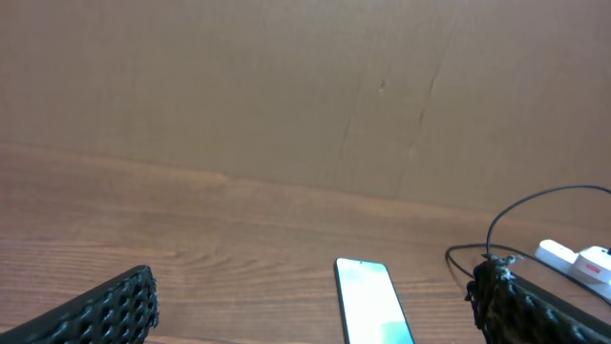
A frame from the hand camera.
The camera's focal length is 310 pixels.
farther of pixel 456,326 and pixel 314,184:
pixel 314,184
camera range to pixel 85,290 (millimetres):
317
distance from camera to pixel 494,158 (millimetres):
677
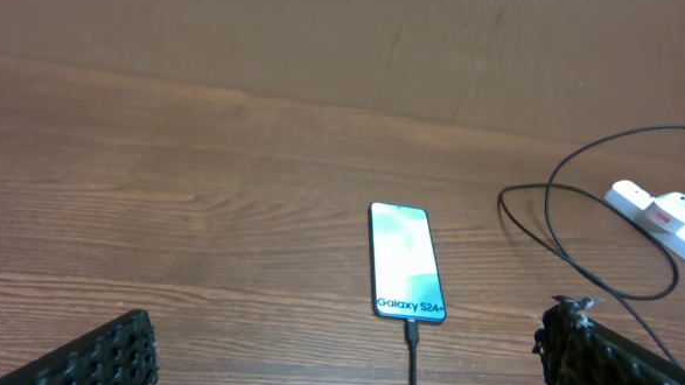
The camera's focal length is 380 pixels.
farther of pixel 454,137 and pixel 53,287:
pixel 454,137
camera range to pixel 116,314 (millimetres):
325
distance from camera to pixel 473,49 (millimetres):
610
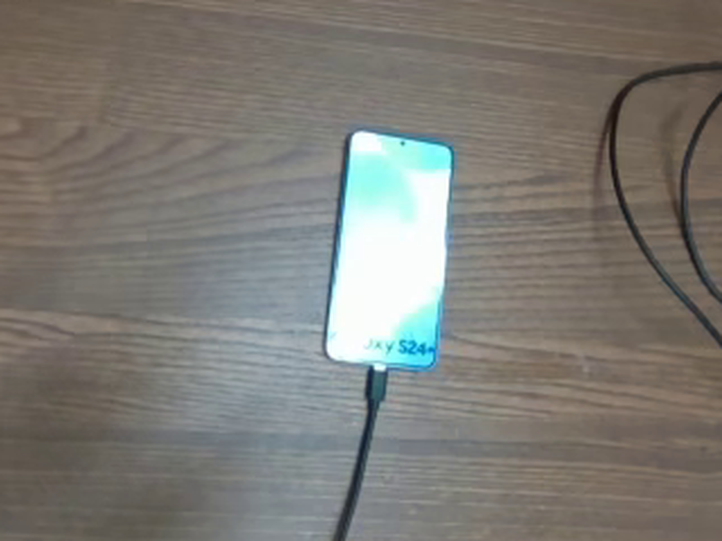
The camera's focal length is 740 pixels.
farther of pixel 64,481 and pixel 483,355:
pixel 483,355
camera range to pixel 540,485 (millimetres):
501
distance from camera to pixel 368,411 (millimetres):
479
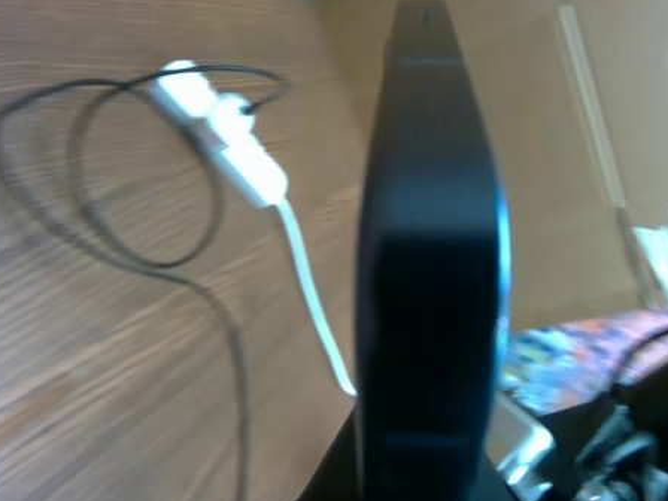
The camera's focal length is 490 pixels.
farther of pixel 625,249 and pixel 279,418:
pixel 625,249
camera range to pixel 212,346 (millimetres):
547
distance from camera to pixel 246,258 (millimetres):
630
